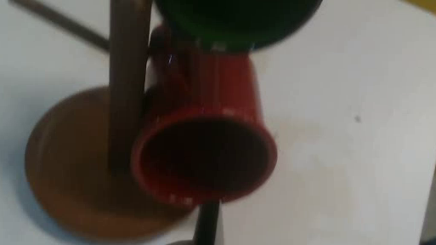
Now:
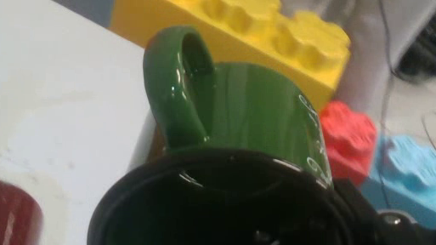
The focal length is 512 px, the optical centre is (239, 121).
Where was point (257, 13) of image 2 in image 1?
out of view
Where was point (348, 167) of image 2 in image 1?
out of view
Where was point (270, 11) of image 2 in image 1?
out of view
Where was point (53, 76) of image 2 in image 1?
out of view
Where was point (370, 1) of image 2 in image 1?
out of view
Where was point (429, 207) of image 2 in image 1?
out of view
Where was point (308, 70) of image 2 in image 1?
out of view
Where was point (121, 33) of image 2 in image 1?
out of view
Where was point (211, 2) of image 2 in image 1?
out of view
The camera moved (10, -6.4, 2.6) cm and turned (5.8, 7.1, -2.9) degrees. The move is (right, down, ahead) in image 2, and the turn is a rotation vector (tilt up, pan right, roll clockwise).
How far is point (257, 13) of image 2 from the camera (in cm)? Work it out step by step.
In image 1: out of view, so can't triangulate
Depth by eye ≈ 93.7 cm
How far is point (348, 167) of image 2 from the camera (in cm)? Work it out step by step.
In image 1: out of view, so can't triangulate
Depth by eye ≈ 104.3 cm
